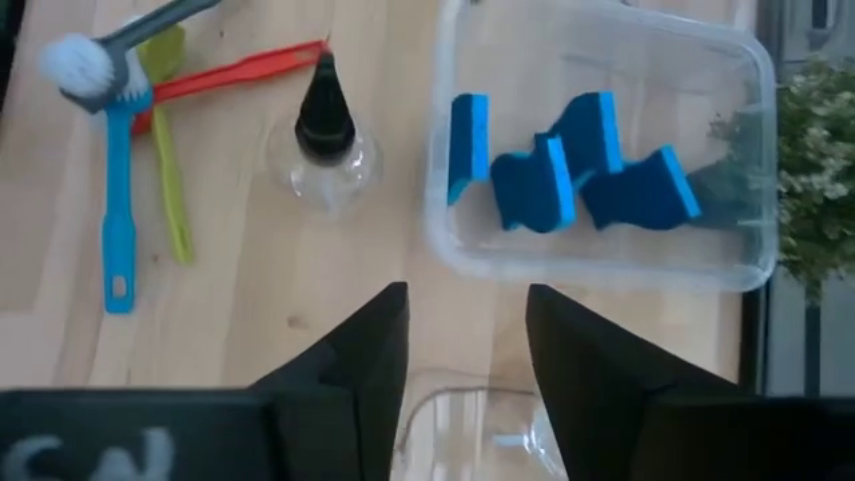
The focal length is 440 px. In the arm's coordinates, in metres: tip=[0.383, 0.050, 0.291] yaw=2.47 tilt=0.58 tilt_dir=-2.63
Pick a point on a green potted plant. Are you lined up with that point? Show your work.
Green potted plant: at (815, 147)
Spot straight below the gripper: (361, 314)
Gap right in the picture ≈ 0.289 m
Gap up in the picture ≈ 0.112 m
Picture right, in the arm's axes = (cos(yaw), sin(yaw)) = (cos(2.47), sin(2.47)) = (-0.783, 0.622)
Picture up, in the arm's axes = (-sin(yaw), cos(yaw)) = (-0.622, -0.783)
Move = gap right · picture right + gap up · picture up = 0.289 · (-0.783, 0.622) + 0.112 · (-0.622, -0.783) = (-0.296, 0.092) m
Target = tip + move = (0.383, 0.050) + (-0.296, 0.092) = (0.087, 0.142) m
Length of the move = √((-0.296)² + 0.092²) = 0.310 m
Lined up (within 0.02 m)? 0.310 ≥ 0.02, so no
